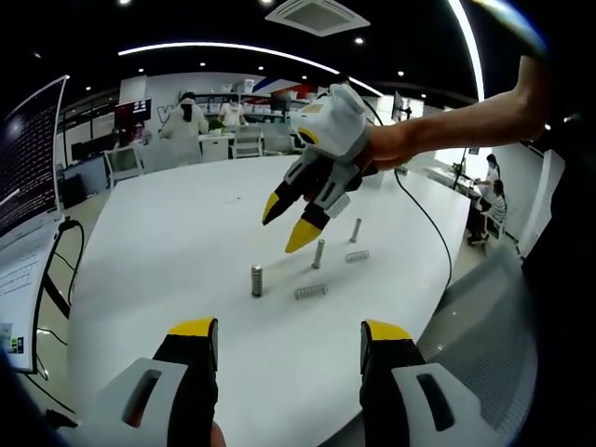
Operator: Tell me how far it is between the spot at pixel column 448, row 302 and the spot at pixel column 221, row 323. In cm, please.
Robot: approx. 43.6 centimeters
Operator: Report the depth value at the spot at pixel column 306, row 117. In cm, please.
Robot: approx. 17.9 centimeters
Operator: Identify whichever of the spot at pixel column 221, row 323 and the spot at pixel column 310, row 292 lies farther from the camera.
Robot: the spot at pixel column 310, row 292
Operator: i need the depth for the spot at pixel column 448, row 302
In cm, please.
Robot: approx. 30.4 centimeters
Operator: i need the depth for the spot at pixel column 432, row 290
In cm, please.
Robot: approx. 32.1 centimeters
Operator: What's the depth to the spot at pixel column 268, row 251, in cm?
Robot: approx. 38.8 centimeters
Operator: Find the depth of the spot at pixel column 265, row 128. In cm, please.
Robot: approx. 226.1 centimeters
